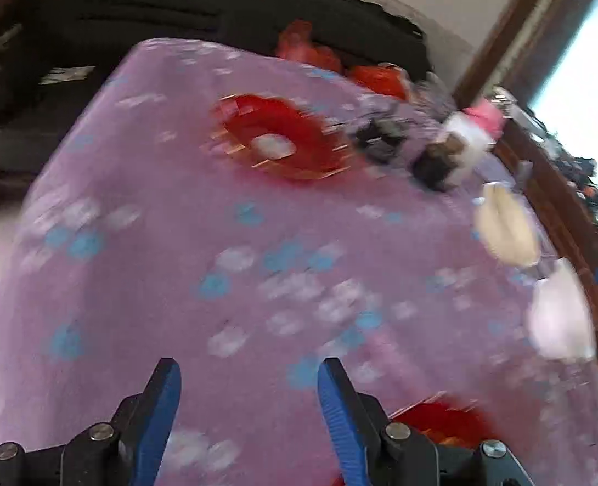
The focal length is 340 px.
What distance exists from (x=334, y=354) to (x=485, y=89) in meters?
1.815

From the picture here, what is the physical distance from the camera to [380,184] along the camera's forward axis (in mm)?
444

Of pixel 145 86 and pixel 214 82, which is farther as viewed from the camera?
pixel 214 82

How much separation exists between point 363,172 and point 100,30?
1.256m

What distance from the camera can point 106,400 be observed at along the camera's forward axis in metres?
0.159

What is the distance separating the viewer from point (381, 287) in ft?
1.054

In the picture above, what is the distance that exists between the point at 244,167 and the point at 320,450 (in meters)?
0.277

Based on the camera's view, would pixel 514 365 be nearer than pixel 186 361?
No

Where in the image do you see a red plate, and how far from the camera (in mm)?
(284,138), 419 mm

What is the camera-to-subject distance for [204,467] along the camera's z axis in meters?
0.162

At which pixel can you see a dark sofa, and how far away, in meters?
[141,17], 1.023 meters

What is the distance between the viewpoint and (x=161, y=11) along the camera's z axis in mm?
1038

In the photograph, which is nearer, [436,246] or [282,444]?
[282,444]

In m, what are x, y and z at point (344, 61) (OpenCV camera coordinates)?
(0.224, -0.807, 1.344)

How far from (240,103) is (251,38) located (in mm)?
1047

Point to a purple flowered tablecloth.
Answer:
(152, 248)

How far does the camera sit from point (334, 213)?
1.186ft

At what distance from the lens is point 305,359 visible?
0.790 ft

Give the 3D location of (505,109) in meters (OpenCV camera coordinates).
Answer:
(0.449, -0.290, 0.584)

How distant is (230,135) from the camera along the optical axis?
1.157 feet
